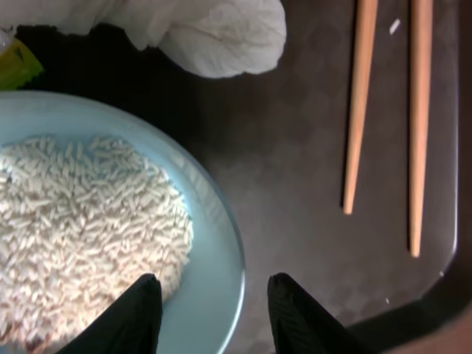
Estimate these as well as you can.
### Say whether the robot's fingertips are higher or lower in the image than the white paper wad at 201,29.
lower

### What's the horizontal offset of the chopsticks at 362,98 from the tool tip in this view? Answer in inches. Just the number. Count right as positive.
2.7

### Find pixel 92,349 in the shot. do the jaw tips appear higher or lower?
higher

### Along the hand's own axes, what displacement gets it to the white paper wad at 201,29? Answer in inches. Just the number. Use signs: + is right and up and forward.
-0.1, 2.8, 1.6

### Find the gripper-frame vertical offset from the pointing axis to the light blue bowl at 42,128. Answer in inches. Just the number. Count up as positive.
1.5

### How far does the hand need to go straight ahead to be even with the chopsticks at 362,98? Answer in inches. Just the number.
2.9

